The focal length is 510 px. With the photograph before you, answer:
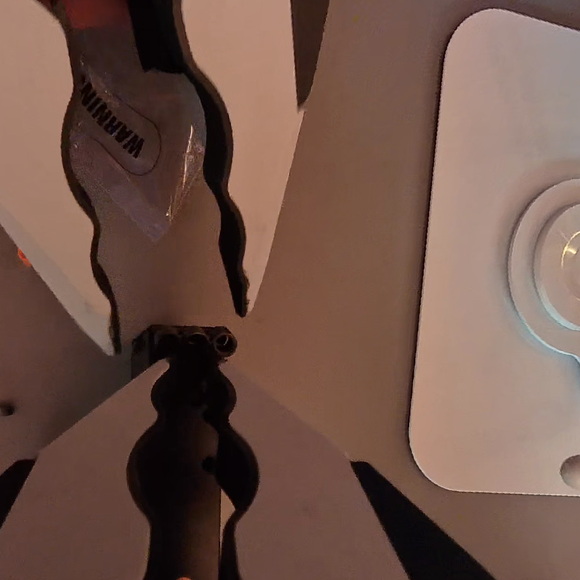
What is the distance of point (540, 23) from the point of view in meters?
0.308

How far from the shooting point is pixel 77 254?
132 millimetres

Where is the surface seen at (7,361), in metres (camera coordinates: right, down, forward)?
(-0.112, 0.027, 0.184)

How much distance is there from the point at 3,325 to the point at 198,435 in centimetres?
9.9

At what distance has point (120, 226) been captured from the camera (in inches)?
8.38

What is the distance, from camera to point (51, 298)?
19.6 cm

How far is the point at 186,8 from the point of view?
12.2 centimetres

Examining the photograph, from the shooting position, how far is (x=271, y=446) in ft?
0.312

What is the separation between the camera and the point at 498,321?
275 millimetres

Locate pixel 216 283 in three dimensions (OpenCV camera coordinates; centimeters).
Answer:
(-3.4, -0.1, 22.5)

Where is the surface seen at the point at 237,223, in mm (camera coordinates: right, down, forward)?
(-17, -17, 151)

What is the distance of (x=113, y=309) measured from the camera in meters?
0.147

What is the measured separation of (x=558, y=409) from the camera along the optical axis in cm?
28.1
